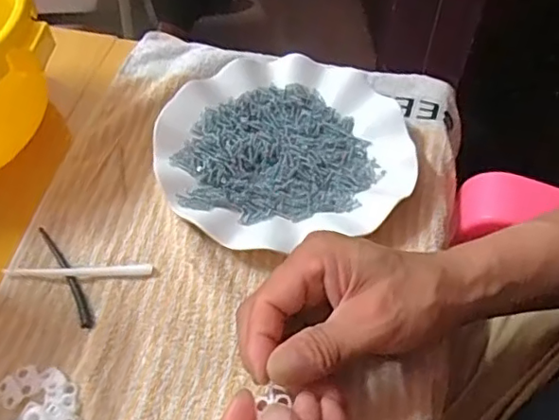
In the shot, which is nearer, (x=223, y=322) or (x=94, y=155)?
(x=223, y=322)

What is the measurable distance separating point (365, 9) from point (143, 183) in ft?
4.138

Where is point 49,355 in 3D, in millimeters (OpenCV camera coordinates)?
(-137, 86, 343)

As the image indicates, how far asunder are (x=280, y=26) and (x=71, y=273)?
1.239 metres

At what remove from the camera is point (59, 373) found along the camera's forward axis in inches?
13.15

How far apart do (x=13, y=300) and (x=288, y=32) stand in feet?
4.188

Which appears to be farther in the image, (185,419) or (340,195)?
(340,195)

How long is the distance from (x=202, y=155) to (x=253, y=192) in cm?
4.7

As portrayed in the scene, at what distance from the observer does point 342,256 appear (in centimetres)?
29.5

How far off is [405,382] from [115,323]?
0.583ft

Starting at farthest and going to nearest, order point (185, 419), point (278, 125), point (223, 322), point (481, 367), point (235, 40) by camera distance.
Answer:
point (235, 40) → point (278, 125) → point (481, 367) → point (223, 322) → point (185, 419)

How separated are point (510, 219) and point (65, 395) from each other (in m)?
0.328

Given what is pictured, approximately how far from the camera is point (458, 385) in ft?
1.287

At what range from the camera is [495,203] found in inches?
17.15

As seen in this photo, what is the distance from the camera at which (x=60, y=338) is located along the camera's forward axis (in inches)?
13.76

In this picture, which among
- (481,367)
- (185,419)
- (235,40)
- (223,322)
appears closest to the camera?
(185,419)

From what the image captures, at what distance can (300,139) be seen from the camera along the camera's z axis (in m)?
0.435

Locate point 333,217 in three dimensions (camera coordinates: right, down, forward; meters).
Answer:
(0.037, 0.005, 0.396)

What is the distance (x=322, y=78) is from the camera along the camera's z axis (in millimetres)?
470

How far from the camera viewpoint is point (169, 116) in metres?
0.430

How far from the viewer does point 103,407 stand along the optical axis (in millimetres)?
326

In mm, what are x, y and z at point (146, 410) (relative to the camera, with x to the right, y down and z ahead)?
(-75, 113, 326)
